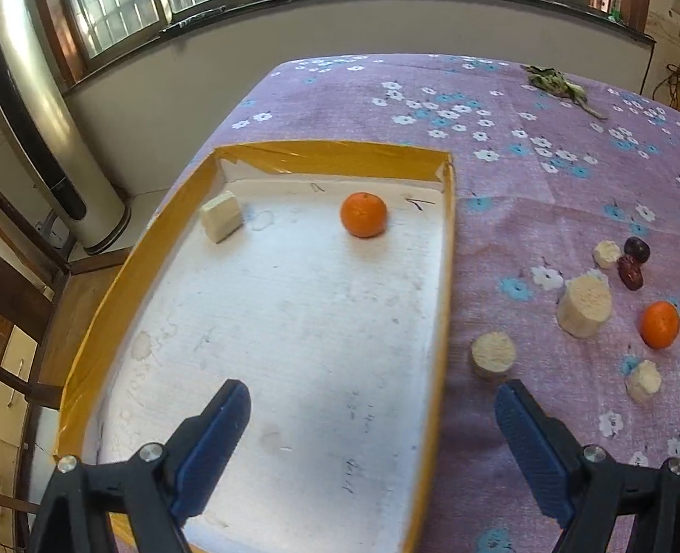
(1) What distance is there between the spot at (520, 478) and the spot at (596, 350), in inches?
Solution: 4
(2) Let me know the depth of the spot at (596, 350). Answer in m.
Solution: 0.17
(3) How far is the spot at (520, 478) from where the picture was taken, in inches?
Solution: 6
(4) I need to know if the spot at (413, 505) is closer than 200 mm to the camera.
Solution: Yes
